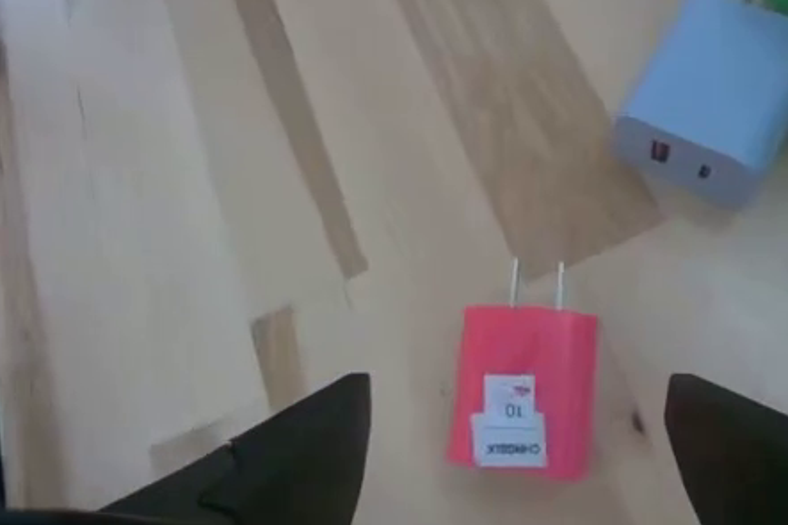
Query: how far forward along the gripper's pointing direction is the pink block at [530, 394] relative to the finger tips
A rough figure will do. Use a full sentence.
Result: Along the gripper's pointing direction, the pink block at [530, 394] lies ahead of the fingertips by 2 centimetres.
